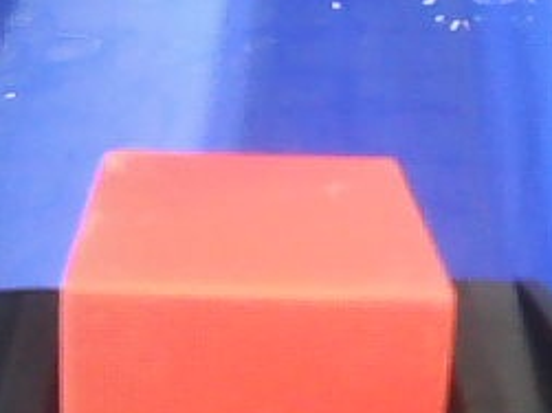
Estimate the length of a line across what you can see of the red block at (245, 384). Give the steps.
Real span ≈ 3.4 cm
Endpoints: (61, 381), (452, 388)
Span in pixels = √((452 - 61)² + (388 - 381)²) = 391 px
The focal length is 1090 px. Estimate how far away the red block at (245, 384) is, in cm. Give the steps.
Depth = focal length · real span / span in pixels = 1090 · 3.4 / 391 = 9.5 cm
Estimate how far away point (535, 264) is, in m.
0.366
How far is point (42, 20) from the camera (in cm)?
58.7
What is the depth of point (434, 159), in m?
0.485
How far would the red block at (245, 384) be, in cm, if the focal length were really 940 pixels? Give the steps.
Depth = focal length · real span / span in pixels = 940 · 3.4 / 391 = 8.2 cm
